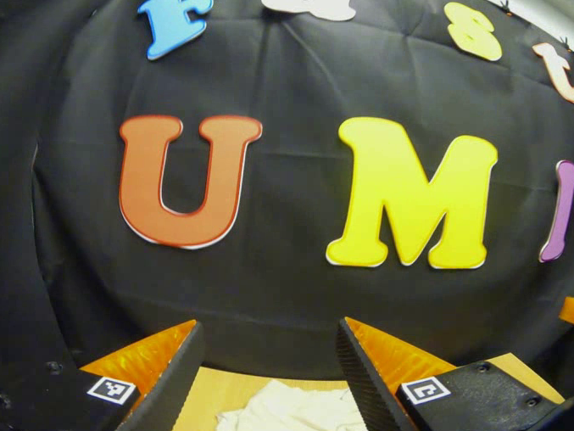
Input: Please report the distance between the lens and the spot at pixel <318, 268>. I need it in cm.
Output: 50 cm
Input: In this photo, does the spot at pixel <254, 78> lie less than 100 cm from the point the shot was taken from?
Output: yes
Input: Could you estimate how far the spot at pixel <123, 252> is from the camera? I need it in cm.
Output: 49 cm
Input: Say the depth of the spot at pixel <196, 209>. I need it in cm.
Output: 50 cm
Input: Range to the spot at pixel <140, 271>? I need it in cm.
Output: 50 cm
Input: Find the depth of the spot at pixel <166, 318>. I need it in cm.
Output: 51 cm
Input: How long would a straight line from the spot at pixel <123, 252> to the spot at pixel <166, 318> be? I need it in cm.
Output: 19 cm
